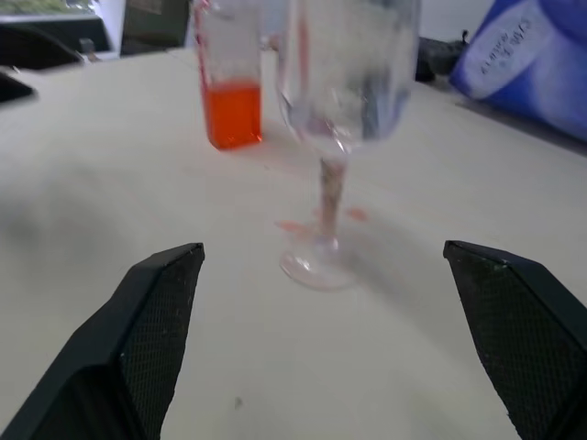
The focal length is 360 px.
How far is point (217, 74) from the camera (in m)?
0.352
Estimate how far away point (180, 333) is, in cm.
8.4
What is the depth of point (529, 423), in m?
0.069
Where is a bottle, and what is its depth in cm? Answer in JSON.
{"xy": [227, 23], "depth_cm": 32.7}
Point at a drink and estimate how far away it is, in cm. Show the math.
Pixel: (231, 103)
Opposite edges: (230, 82), (237, 146)
Size in the image = √((237 - 230)² + (146 - 82)²) = 64 px
Actual size ≈ 6.9 cm
Distance from the camera = focal length · actual size / size in the image = 360 · 6.9 / 64 = 38.8 cm
